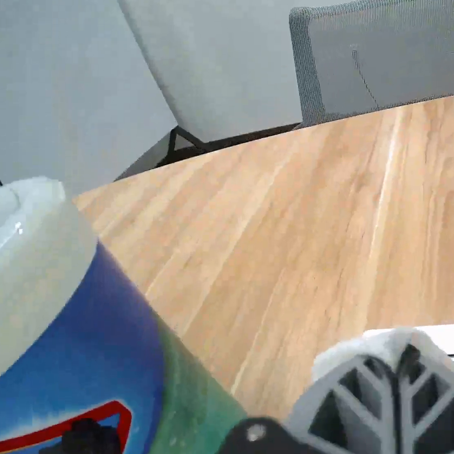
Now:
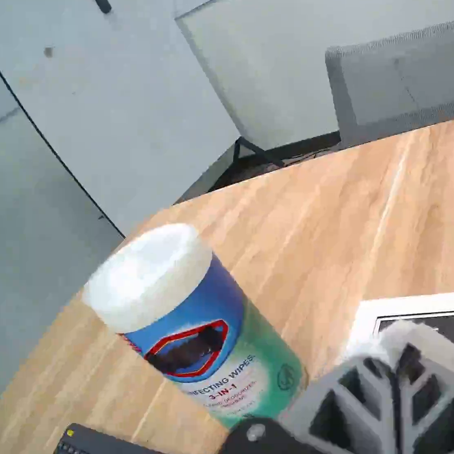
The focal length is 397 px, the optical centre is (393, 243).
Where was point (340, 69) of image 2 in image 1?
[307, 33]
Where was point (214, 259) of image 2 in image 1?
[103, 257]
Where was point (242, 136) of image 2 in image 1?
[179, 126]
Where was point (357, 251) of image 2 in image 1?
[346, 253]
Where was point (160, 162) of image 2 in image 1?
[83, 148]
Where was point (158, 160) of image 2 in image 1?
[81, 146]
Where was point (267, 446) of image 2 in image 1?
on the gripper
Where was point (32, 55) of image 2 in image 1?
out of view
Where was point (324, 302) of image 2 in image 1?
[302, 330]
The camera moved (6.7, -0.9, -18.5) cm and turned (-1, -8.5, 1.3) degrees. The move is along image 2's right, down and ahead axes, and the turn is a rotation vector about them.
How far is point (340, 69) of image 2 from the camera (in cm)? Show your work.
Same point in image 1: (307, 33)
Lens distortion: too large to triangulate
Depth by eye ≈ 103.8 cm
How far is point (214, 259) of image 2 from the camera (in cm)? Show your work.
Same point in image 1: (103, 257)
Lens distortion: too large to triangulate
Depth by eye ≈ 34.2 cm
